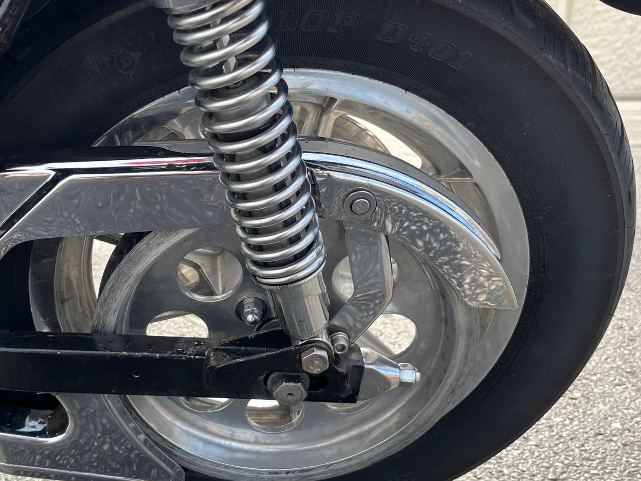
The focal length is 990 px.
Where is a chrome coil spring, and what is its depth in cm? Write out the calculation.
Position in the image: (253, 135)
Edge pixels: (215, 3), (294, 281)
Size in pixels = sqrt((294 - 215)^2 + (281 - 3)^2) = 289 px
Real size: about 21.8 cm
Depth = focal length * real size / size in pixels = 990 * 21.8 / 289 = 74.7 cm
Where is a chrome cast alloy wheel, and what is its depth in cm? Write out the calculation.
Position in the image: (221, 284)
Edge pixels: (41, 327), (522, 229)
Size in pixels = sqrt((522 - 41)^2 + (327 - 229)^2) = 491 px
Real size: about 47.5 cm
Depth = focal length * real size / size in pixels = 990 * 47.5 / 491 = 95.8 cm
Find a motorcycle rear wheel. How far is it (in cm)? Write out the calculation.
Position in the image: (449, 71)
Edge pixels: (49, 7), (616, 301)
Size in pixels = sqrt((616 - 49)^2 + (301 - 7)^2) = 639 px
Real size: about 55.5 cm
Depth = focal length * real size / size in pixels = 990 * 55.5 / 639 = 86.0 cm
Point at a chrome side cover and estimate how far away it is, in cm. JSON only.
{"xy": [201, 204], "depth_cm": 82.9}
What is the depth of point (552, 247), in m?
0.91
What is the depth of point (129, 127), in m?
0.87
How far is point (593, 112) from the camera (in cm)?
86.6
